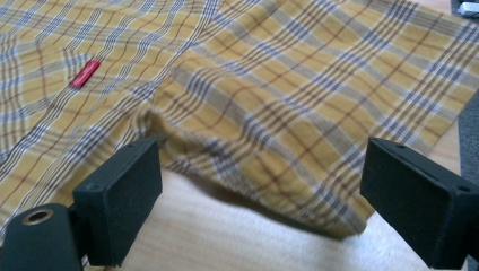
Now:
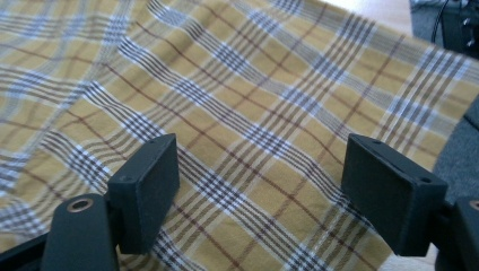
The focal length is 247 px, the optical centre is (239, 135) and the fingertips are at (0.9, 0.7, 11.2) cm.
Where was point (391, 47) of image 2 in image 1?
[431, 23]
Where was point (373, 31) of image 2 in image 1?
[415, 11]
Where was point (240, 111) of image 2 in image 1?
[306, 64]
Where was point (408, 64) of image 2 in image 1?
[445, 36]
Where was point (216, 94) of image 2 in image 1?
[287, 53]
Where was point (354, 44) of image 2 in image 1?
[398, 22]
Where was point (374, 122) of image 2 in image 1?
[413, 78]
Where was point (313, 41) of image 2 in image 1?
[364, 19]
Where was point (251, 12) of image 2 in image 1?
out of view
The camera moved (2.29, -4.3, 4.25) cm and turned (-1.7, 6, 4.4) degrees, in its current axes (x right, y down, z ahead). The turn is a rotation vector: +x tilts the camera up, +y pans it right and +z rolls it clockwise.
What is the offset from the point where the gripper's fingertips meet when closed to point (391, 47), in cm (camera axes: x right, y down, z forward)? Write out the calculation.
In image 1: (431, 23)
Lens distortion: small
Without the rotation = (431, 23) rotated by (1.7, -6, -4.4) degrees = (386, 9)
Disparity in y = 9 − 47 = -38 px
Pixels from centre = 9 − 135 = -126 px
Depth = (focal length × move down − pixels from centre × move ahead) / disparity = (247 × (-4.3) − (-126) × 4.25) / (-38) = (-1062.1 − (-535.5)) / (-38) = -526.6 / (-38) = 13.9 cm
Right of the camera = (x − centre x) × depth / focal length = (391 − 239) × 13.9 / 247 = 8.6 cm
Down from the camera = (y − centre y) × depth / focal length = (47 − 135) × 13.9 / 247 = -5.0 cm
Offset = (right, down, depth) − fingertips = (8.6, -5.0, 13.9) − (0.9, 0.7, 11.2) = (7.7, -5.7, 2.7) cm
If I closed now, would that point be between the fingertips? no
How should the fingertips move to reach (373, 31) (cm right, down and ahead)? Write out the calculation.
In image 1: (415, 11)
Lens distortion: small
Without the rotation = (415, 11) rotated by (1.7, -6, -4.4) degrees = (371, -2)
Disparity in y = -2 − 31 = -33 px
Pixels from centre = -2 − 135 = -137 px
Depth = (focal length × move down − pixels from centre × move ahead) / disparity = (247 × (-4.3) − (-137) × 4.25) / (-33) = (-1062.1 − (-582.25)) / (-33) = -479.85 / (-33) = 14.5 cm
Right of the camera ≈ 8.0 cm
Down from the camera ≈ -6.2 cm
Offset = (right, down, depth) − fingertips = (8.0, -6.2, 14.5) − (0.9, 0.7, 11.2) = (7.1, -6.9, 3.3) cm
If I closed now, would that point be between the fingertips? no
